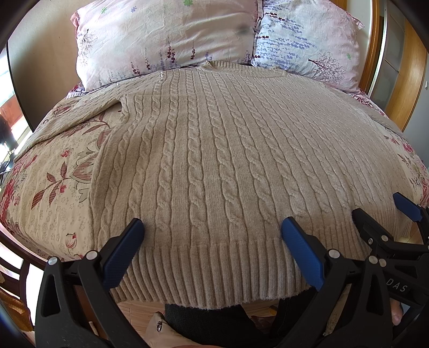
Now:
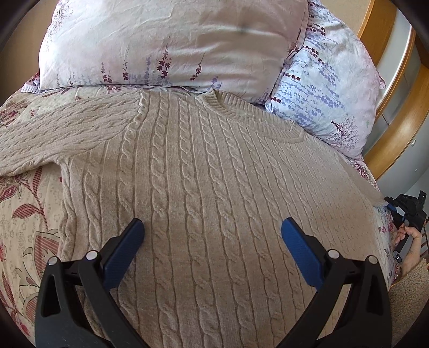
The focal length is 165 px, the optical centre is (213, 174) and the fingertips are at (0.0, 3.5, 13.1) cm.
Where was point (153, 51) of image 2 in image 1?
[161, 47]
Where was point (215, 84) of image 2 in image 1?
[208, 57]
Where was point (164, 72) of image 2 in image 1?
[172, 58]
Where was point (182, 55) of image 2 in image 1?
[180, 45]
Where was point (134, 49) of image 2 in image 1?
[149, 49]
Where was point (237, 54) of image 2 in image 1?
[215, 34]
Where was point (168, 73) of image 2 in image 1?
[175, 58]
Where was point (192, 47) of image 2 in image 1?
[184, 38]
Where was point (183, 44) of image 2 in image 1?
[178, 38]
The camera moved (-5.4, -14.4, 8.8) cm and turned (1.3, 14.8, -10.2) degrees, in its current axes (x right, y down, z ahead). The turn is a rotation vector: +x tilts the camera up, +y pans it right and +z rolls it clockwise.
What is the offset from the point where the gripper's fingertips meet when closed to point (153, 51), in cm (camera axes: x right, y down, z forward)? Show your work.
Match in image 1: (161, 47)
Lens distortion: too large to triangulate
Depth ~ 18.3 cm
Right of the camera ~ -8.9 cm
Down from the camera ~ -18.4 cm
Offset = (right, down, depth) - fingertips = (-8.9, -18.4, 18.3) - (0.0, 3.5, 13.1) = (-8.9, -21.9, 5.2) cm
If I closed now, would that point be between the fingertips? no
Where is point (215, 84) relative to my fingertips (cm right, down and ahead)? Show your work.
Match in image 1: (208, 57)
Lens distortion: too large to triangulate
Depth ~ 26.1 cm
Right of the camera ~ 0.3 cm
Down from the camera ~ -16.1 cm
Offset = (right, down, depth) - fingertips = (0.3, -16.1, 26.1) - (0.0, 3.5, 13.1) = (0.3, -19.6, 13.0) cm
If I closed now, would that point be between the fingertips? no
